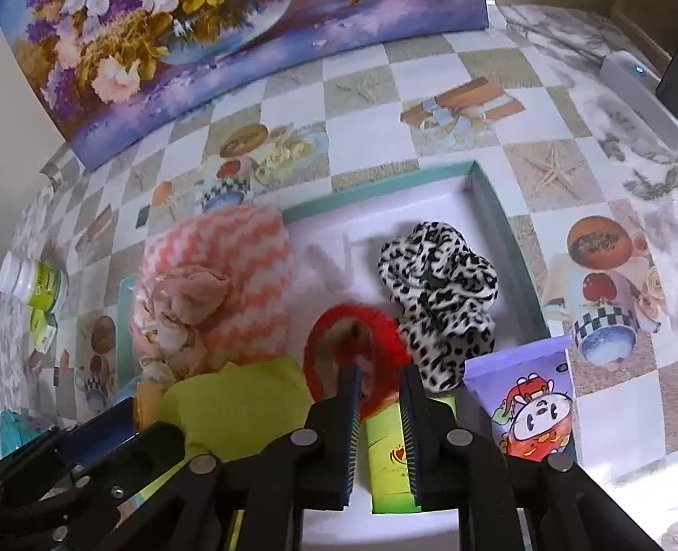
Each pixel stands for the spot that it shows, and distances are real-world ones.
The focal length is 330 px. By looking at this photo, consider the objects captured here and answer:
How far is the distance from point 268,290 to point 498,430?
0.142 m

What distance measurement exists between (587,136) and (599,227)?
0.086 meters

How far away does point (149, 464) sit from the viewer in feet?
0.324

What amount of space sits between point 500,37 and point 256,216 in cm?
30.5

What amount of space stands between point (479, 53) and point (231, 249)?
28.6 cm

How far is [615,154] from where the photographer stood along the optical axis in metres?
0.180

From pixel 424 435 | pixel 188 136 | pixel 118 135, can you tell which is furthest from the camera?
pixel 118 135

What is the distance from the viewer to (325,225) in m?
0.224

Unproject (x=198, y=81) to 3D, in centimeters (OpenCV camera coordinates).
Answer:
(-17.2, -22.9, 31.9)

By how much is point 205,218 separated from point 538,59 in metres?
0.327

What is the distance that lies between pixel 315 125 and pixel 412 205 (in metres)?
0.122

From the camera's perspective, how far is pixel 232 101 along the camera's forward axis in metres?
0.323

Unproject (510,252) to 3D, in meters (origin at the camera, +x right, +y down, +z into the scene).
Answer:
(0.094, -0.014, 0.165)

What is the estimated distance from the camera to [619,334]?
14.7 cm

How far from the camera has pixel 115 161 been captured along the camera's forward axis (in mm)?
381

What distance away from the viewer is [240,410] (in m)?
0.125

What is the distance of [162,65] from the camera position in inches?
11.56

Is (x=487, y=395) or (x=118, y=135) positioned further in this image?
(x=118, y=135)

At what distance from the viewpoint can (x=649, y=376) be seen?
5.15 inches

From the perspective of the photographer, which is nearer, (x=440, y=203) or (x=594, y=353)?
(x=594, y=353)

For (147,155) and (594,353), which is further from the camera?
(147,155)

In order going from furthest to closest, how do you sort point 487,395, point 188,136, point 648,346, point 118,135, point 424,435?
point 118,135
point 188,136
point 648,346
point 487,395
point 424,435

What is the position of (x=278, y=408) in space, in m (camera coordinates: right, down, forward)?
(-0.028, 0.058, 0.136)
